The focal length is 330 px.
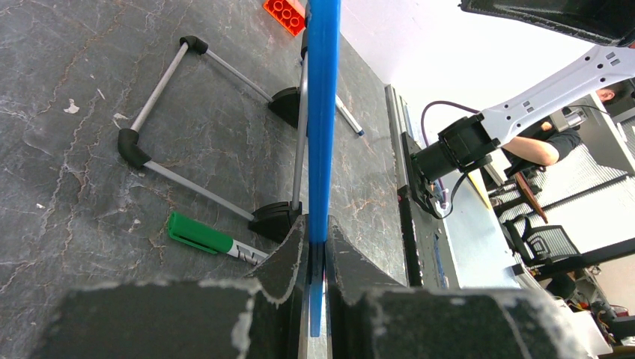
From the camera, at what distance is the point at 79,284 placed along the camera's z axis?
0.481 ft

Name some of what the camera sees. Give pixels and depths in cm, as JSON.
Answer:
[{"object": "green marker", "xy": [206, 237], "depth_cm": 20.0}]

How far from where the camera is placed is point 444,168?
583 mm

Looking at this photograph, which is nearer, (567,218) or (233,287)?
(233,287)

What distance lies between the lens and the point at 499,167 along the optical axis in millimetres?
1496

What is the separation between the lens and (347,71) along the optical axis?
2.008ft

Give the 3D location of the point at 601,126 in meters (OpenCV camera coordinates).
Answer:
(0.851, -0.168, 0.980)

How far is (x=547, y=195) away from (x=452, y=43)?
13.151ft

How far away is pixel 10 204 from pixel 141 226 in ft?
0.18

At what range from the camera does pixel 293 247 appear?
101 mm

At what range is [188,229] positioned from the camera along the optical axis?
0.19 meters

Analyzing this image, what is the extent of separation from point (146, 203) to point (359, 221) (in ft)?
0.76

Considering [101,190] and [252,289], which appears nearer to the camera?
[252,289]

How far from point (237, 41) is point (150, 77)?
14.5 cm

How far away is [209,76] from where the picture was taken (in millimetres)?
290

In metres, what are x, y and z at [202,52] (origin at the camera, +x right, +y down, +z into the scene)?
(-0.110, -0.117, 0.295)

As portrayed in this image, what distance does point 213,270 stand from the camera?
201 millimetres

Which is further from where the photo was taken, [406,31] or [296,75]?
[406,31]
